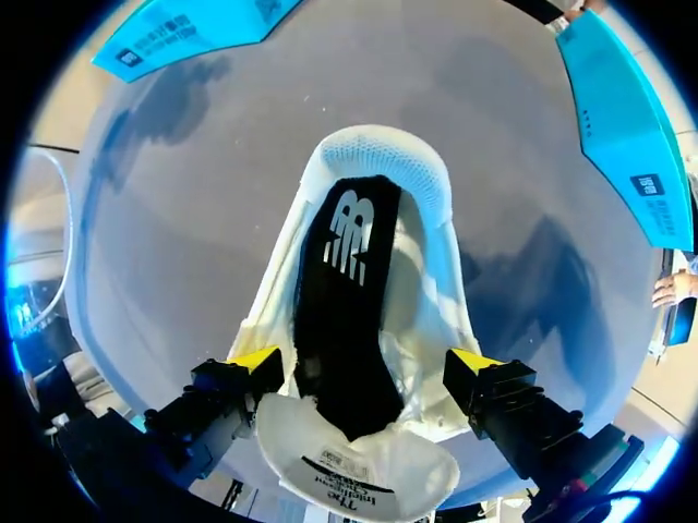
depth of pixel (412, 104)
~15.9 centimeters
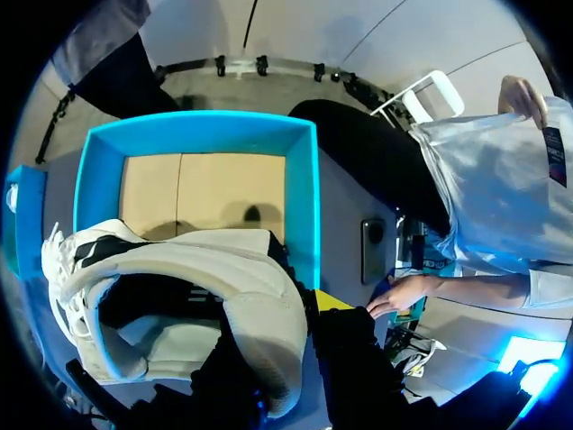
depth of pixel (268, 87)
~122.0 centimeters
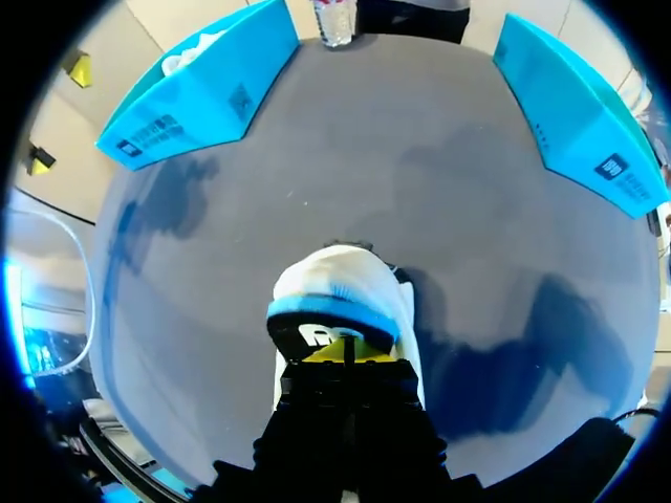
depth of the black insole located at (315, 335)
~10.4 centimeters
